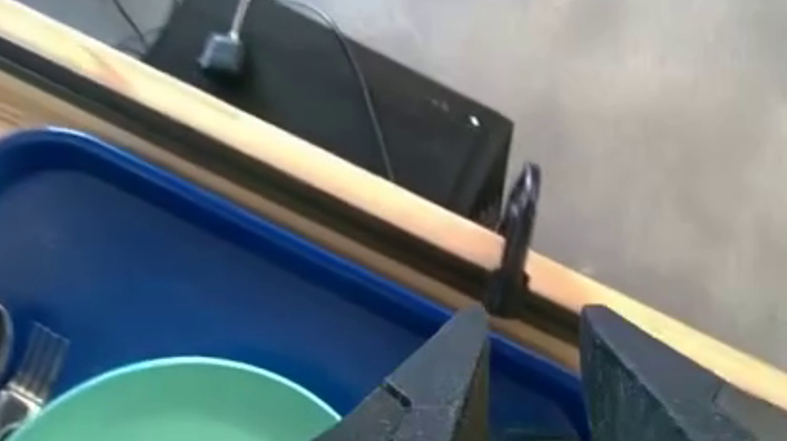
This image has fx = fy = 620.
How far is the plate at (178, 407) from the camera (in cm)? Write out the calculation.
Real span ≈ 16.1 cm
Edges: (42, 410), (329, 408)
Span in pixels = √((329 - 42)² + (410 - 408)²) = 287 px
Distance from the camera = focal length × real span / span in pixels = 620 × 16.1 / 287 = 34.8 cm
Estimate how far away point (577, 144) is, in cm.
132.3
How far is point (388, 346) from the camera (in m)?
0.394
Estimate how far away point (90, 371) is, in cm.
38.0
